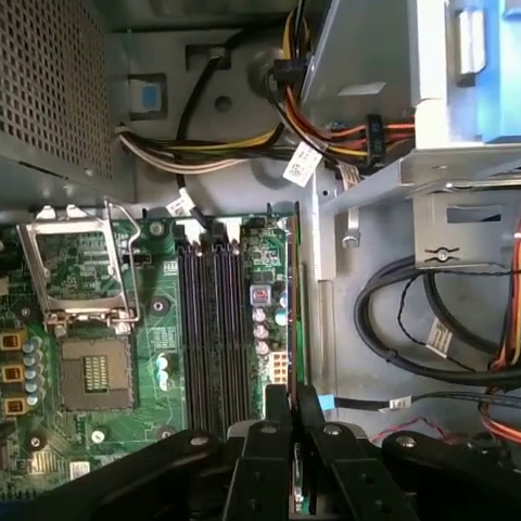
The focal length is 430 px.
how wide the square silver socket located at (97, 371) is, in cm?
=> 4.0 cm.
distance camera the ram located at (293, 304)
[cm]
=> 23.6 cm.
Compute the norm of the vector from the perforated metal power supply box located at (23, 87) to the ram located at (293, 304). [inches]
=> 6.3 in.
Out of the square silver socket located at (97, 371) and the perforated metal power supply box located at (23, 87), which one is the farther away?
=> The square silver socket.
